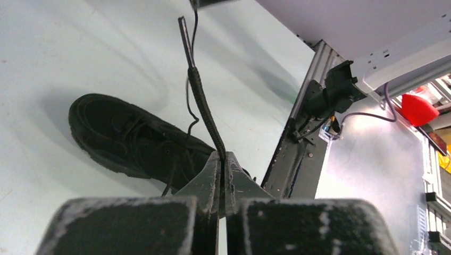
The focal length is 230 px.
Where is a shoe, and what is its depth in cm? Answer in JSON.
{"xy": [128, 140], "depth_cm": 29.7}
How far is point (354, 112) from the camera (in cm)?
68.6
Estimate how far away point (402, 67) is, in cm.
40.2
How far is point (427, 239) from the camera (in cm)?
60.8
